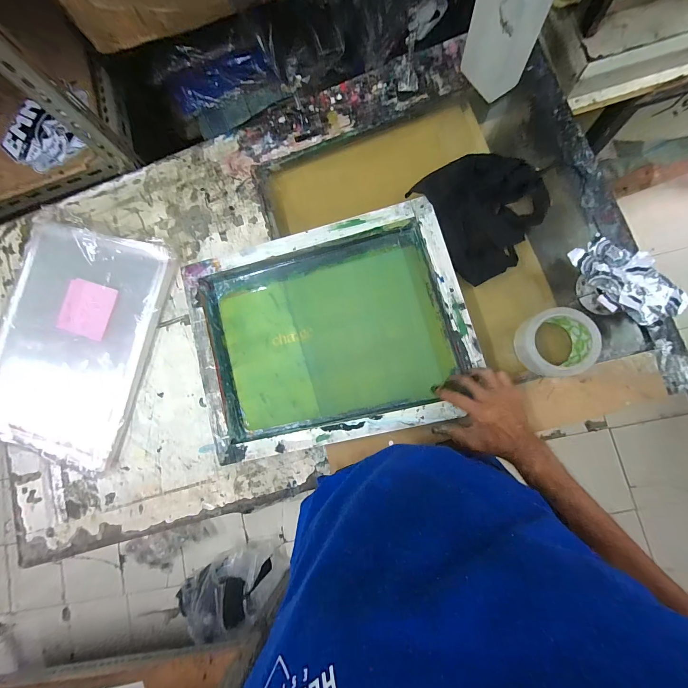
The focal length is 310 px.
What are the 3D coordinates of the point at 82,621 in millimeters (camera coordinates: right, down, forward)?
(-1078, 1146, 1290)

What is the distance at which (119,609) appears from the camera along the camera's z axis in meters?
1.297

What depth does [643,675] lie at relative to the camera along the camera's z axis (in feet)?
0.595

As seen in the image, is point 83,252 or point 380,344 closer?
point 380,344

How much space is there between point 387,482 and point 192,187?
653 millimetres

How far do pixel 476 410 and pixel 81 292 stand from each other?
74.7cm

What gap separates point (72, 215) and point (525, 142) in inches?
34.50

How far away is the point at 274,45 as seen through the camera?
647mm

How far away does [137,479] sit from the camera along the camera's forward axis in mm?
580

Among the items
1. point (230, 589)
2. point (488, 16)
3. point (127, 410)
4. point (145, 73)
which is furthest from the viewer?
point (230, 589)

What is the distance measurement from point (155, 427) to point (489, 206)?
2.344 feet

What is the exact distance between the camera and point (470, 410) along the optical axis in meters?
0.436

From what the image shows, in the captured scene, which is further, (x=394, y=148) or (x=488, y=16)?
(x=394, y=148)

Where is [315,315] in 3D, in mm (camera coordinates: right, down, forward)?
(-52, -51, 568)

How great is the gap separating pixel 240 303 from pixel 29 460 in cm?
51.0

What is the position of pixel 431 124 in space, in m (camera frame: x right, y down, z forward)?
(0.165, -0.415, 0.591)

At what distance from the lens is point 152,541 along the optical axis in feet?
4.220

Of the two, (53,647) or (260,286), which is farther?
(53,647)

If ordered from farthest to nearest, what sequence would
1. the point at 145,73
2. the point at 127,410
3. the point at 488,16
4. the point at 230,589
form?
the point at 230,589 > the point at 145,73 > the point at 127,410 > the point at 488,16

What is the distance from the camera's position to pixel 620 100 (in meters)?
0.598

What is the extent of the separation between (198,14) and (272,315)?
1.701 feet

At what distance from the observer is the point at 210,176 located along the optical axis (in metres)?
0.626

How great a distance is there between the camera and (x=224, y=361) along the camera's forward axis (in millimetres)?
578
